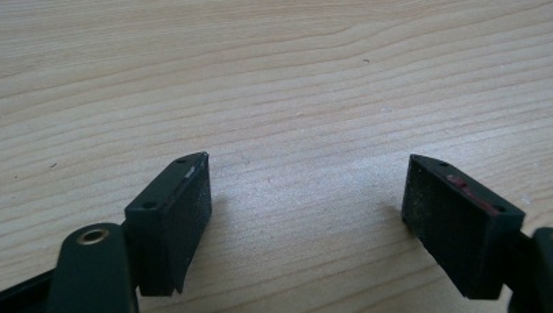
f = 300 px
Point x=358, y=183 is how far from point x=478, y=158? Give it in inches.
2.7 in
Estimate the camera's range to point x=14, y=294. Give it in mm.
61 mm
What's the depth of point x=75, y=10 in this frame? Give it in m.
0.206 m
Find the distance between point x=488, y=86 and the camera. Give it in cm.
17.8 cm
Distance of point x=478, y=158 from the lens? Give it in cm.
15.5 cm
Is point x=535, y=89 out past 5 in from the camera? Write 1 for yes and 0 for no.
1
